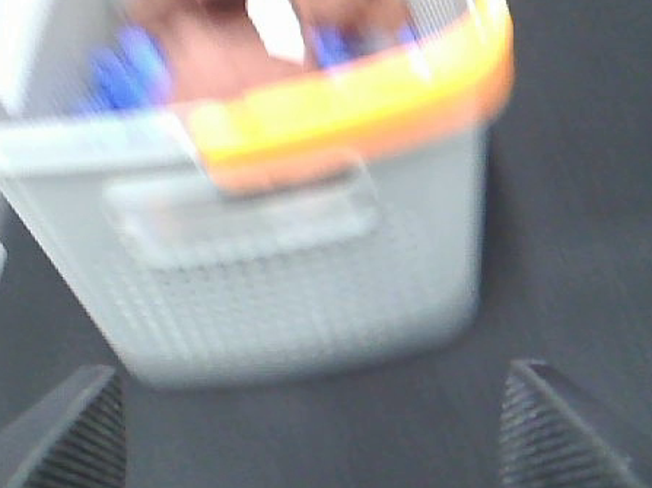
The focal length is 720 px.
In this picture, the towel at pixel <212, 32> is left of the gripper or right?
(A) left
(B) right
(A) left

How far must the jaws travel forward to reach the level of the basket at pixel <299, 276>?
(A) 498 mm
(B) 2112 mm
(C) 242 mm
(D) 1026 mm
(C) 242 mm

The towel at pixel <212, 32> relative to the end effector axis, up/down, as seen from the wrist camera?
up 20 mm

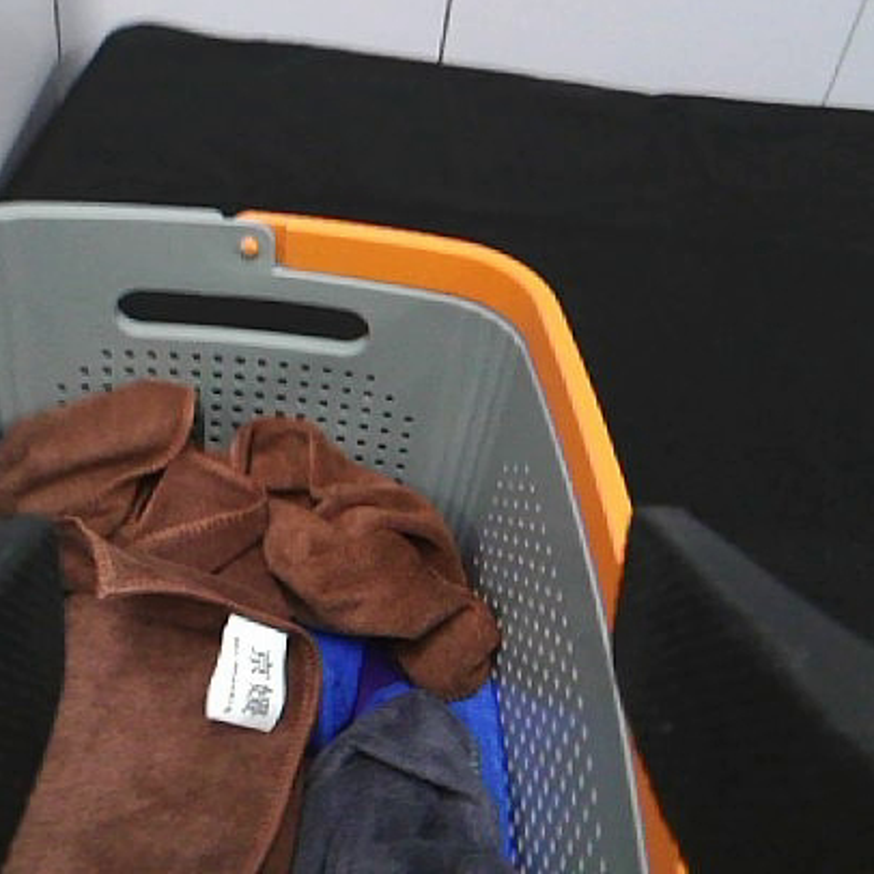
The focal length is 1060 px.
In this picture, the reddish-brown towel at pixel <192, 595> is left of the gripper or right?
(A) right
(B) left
(B) left

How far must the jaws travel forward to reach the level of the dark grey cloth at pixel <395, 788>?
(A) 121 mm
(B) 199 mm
(B) 199 mm

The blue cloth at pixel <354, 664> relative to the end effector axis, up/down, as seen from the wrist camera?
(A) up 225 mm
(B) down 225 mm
(B) down 225 mm

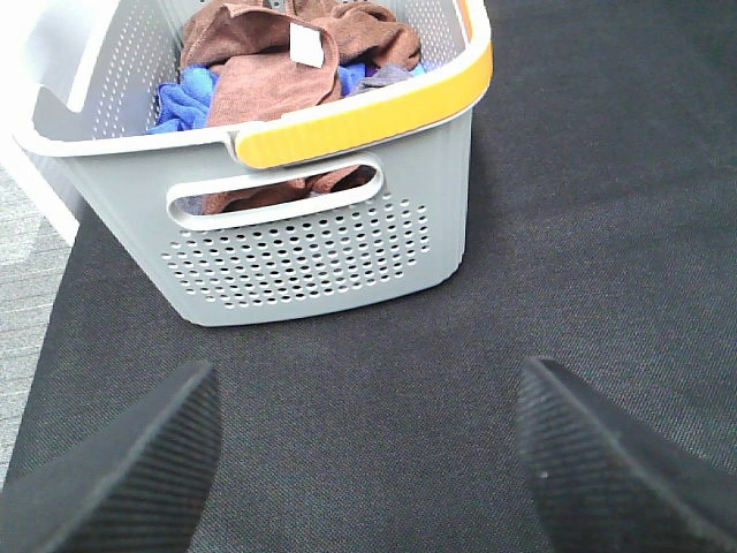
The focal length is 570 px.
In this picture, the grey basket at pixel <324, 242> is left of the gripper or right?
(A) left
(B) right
(A) left

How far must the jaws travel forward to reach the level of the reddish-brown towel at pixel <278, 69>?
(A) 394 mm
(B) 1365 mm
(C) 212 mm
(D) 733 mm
(A) 394 mm

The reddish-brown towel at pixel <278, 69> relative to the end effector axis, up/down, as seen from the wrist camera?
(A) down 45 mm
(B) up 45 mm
(B) up 45 mm

